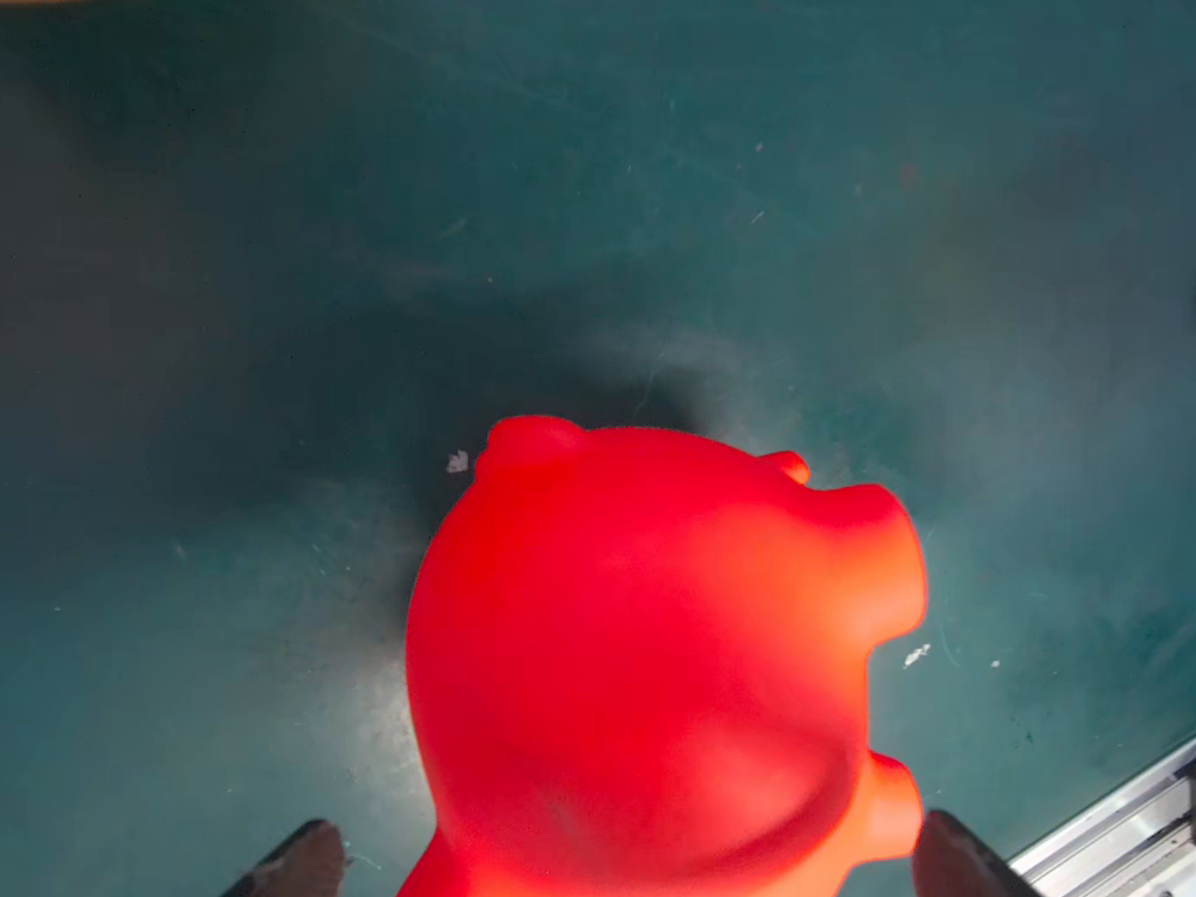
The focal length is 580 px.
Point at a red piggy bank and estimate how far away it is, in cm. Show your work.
Position in the image: (658, 601)
Opposite edges: (409, 689), (867, 727)
Span in the image = sqrt((867 - 409)^2 + (727 - 689)^2) = 460 px
Real span ≈ 8.7 cm
Depth = focal length * real span / span in the image = 580 * 8.7 / 460 = 11.0 cm
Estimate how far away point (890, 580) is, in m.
0.11
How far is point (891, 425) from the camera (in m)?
0.20
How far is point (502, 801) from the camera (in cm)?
10.0
